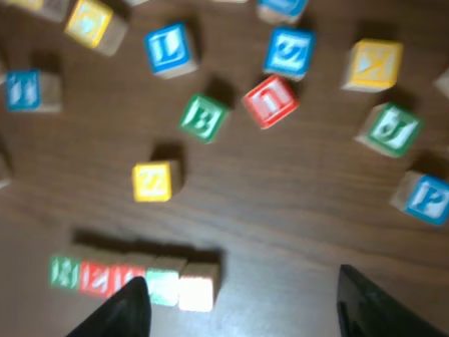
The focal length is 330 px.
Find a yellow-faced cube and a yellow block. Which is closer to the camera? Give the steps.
Yellow-faced cube: pixel (375, 56), depth ~ 23.1 cm
Yellow block: pixel (152, 174), depth ~ 26.8 cm
Depths: 23.1 < 26.8
Closer: yellow-faced cube
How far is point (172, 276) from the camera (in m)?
0.279
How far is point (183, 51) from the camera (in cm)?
24.9
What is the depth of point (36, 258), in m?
0.331
